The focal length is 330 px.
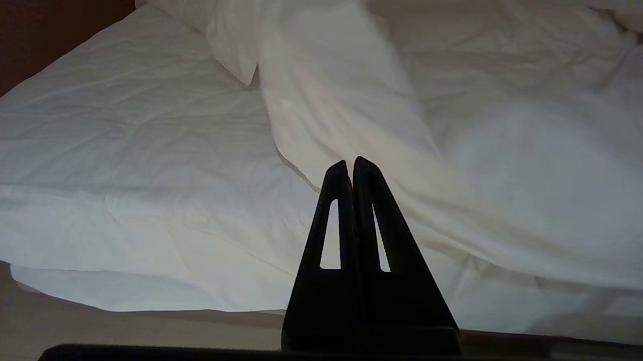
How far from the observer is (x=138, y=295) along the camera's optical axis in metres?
0.59

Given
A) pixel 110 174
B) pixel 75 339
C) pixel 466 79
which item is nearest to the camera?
pixel 110 174

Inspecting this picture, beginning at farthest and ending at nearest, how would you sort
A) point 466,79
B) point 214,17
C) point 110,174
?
point 214,17 > point 466,79 > point 110,174

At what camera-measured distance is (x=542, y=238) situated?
416 millimetres

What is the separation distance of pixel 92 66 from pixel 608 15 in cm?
111.6

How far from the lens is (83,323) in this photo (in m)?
0.88

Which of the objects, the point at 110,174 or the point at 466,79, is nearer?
the point at 110,174

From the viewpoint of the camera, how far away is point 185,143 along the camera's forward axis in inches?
19.88

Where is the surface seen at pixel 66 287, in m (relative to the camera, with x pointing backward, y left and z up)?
(-0.607, 0.483, -0.191)

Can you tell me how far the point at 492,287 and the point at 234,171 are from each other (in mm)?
403

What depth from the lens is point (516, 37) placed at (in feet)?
2.21

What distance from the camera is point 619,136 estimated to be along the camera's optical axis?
0.41 m

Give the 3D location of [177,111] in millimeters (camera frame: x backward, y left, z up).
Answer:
(-573, 258, 131)

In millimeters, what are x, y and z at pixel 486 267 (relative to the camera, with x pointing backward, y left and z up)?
(-448, -222, -113)

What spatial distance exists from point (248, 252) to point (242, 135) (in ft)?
0.59

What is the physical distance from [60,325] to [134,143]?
0.71 m

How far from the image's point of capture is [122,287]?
0.59 m

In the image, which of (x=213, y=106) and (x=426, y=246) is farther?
(x=213, y=106)

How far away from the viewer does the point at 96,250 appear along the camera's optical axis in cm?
54.8

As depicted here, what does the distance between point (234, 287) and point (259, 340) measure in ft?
1.21

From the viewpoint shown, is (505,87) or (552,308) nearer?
(552,308)

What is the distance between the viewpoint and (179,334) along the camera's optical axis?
84.8cm

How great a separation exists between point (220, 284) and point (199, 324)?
41.1 cm
